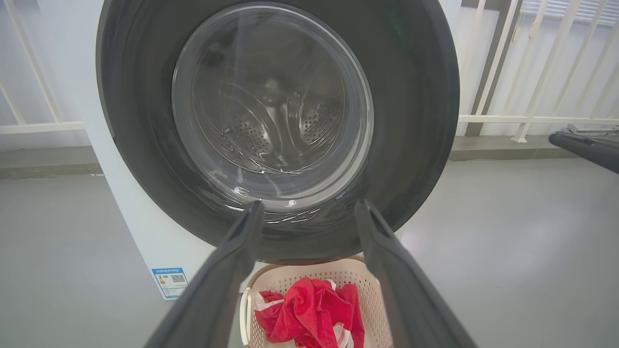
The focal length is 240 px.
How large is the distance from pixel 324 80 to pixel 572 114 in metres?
1.987

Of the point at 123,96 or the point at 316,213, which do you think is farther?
the point at 316,213

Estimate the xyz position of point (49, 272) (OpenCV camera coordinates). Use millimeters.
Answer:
(-726, 290, 617)

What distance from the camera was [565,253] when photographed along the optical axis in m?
0.690

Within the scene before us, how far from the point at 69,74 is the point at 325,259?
18.30 inches

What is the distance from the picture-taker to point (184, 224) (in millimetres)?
407

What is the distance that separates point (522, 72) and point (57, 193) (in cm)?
240.0

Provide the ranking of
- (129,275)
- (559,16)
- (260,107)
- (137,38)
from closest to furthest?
(137,38)
(260,107)
(129,275)
(559,16)

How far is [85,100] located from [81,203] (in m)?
0.837

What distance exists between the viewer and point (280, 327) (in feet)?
1.380

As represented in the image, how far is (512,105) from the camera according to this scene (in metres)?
1.410

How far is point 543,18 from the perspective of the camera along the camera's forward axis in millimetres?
1153

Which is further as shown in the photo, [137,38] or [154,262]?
[154,262]

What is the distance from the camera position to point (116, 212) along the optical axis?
2.737 feet

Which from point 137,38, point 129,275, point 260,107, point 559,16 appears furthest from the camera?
point 559,16

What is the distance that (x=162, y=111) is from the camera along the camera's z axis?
0.346m

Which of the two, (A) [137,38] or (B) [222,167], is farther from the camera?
(B) [222,167]

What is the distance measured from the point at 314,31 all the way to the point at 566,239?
1037 mm

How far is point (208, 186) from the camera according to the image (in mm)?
406

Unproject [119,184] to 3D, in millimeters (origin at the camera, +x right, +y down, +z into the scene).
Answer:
(-321, 27, 391)

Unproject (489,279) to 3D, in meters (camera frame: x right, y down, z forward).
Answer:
(0.483, 0.298, 0.619)

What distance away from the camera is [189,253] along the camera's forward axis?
47.9 centimetres

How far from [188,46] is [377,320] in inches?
22.50
